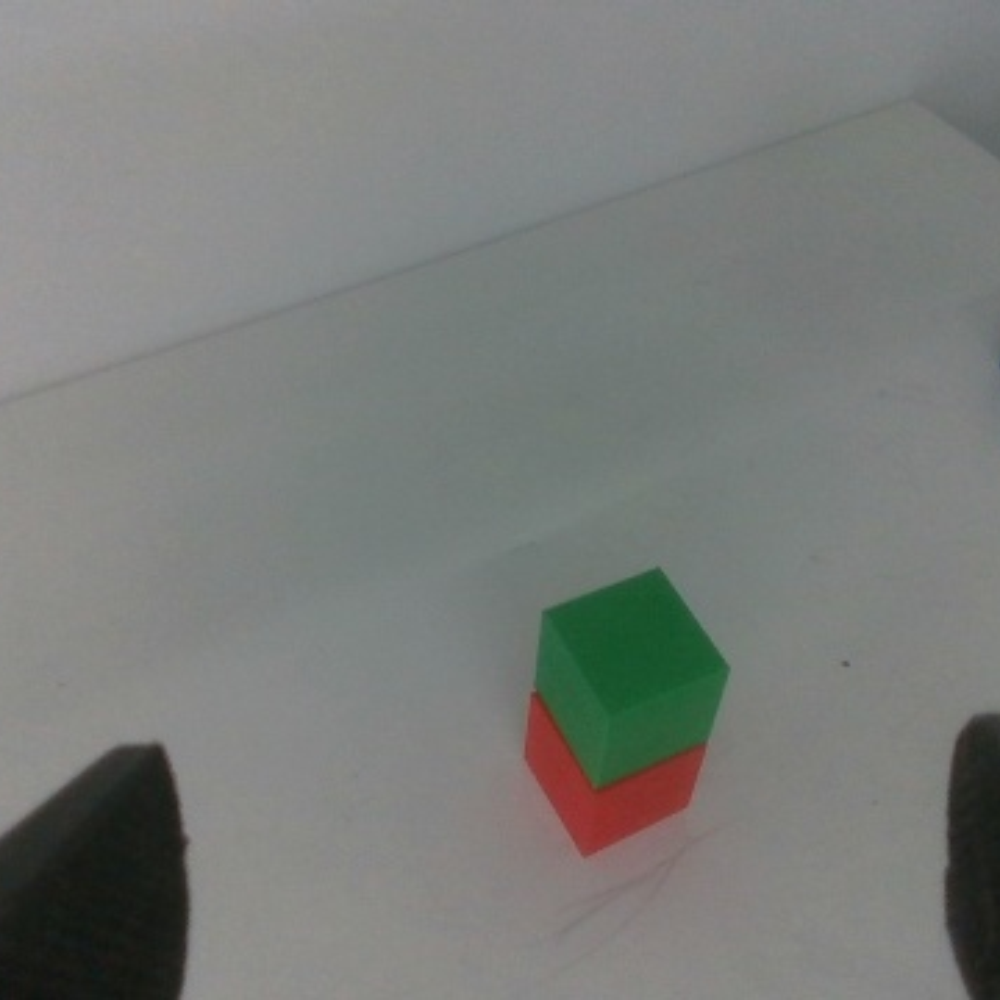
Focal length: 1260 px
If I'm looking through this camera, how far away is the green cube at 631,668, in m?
0.441 meters
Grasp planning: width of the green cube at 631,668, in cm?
6.6 centimeters
